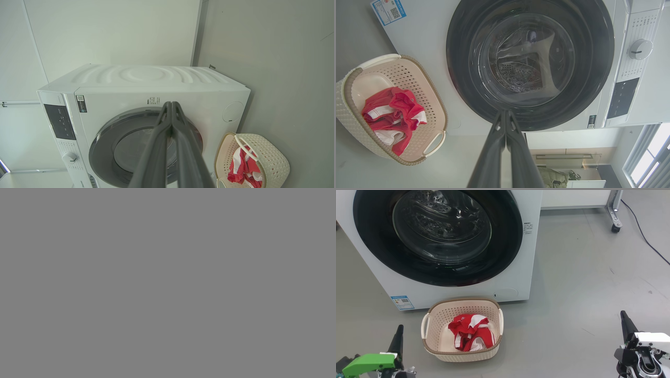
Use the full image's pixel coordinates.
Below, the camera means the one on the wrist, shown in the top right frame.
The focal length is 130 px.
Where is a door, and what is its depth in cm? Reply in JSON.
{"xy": [461, 78], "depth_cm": 39.6}
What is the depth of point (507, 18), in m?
0.35
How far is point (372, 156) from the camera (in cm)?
33.9
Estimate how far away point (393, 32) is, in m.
0.39
